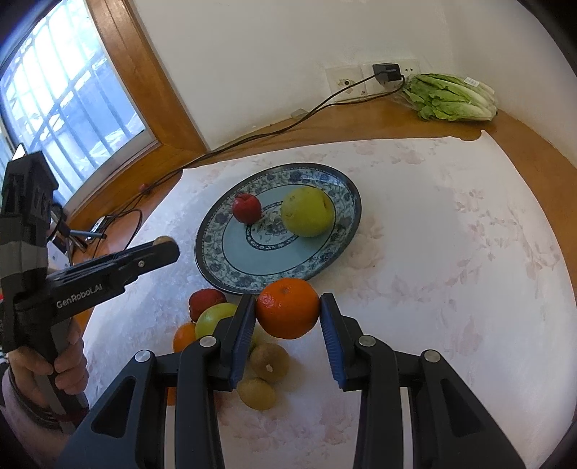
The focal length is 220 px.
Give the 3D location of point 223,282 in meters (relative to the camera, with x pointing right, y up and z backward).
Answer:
(-0.057, -0.035, -0.189)

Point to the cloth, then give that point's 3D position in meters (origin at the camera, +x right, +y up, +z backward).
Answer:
(450,271), at (0.128, -0.022, -0.139)

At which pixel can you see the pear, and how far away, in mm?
(307,212), 177 mm

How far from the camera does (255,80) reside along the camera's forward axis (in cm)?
39.9

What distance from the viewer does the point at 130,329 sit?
0.204 m

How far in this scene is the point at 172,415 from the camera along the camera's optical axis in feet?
0.425

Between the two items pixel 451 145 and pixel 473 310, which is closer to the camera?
pixel 473 310

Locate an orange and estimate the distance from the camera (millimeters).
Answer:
(287, 307), 107 millimeters

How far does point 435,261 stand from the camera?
149 mm

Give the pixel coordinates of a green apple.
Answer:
[213,318]

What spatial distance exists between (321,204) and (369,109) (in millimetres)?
352

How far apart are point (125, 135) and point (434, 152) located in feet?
3.051

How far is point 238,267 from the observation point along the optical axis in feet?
0.678

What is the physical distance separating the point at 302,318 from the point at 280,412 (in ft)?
0.262

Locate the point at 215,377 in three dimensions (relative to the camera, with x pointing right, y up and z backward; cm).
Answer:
(-2.5, -4.6, -6.3)

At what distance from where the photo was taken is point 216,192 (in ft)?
1.072

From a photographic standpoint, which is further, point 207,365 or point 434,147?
point 434,147

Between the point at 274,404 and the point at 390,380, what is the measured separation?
4.13 inches

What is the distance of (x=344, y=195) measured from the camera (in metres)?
0.214

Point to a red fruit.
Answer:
(207, 301)

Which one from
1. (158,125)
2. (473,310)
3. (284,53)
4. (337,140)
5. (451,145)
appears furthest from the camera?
(158,125)

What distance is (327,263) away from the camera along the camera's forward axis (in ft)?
0.531

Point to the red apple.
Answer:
(247, 208)
